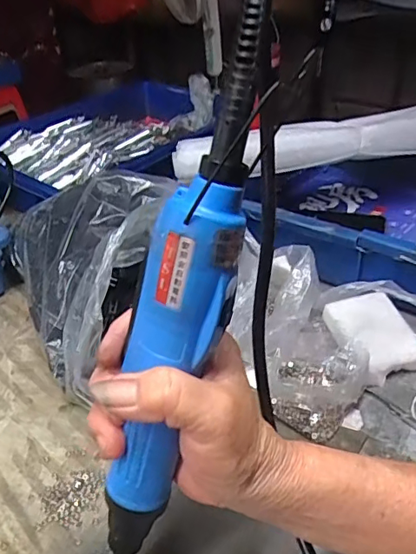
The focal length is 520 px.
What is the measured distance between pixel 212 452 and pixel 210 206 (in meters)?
0.10

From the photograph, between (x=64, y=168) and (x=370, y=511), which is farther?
(x=64, y=168)

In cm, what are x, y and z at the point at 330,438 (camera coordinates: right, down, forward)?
(9.4, 12.5, 39.9)

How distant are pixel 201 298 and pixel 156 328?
0.95 inches

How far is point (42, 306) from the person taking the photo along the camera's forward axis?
47.7 centimetres

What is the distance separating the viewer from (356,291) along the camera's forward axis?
0.50m

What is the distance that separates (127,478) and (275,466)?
0.07 meters

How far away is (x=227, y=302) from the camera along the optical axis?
22.1 cm

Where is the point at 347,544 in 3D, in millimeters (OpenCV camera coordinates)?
(70, 134, 257)

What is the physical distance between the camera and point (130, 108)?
3.379 feet

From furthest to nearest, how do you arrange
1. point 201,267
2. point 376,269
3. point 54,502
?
point 376,269, point 54,502, point 201,267

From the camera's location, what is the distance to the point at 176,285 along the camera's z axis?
210 millimetres

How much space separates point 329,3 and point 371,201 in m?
1.01

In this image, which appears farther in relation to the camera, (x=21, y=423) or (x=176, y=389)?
(x=21, y=423)

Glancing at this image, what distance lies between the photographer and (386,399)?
433 millimetres

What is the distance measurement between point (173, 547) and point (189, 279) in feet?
0.71

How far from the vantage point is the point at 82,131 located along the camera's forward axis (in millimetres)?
823

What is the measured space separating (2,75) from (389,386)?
1.73 meters

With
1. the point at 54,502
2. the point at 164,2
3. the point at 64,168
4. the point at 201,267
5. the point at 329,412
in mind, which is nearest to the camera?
the point at 201,267

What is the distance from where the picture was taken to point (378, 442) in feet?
1.30

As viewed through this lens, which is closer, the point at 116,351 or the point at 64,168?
the point at 116,351

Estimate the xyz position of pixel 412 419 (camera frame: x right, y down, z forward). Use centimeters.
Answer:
(15.9, 11.1, 40.7)

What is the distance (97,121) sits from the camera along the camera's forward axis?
827 millimetres
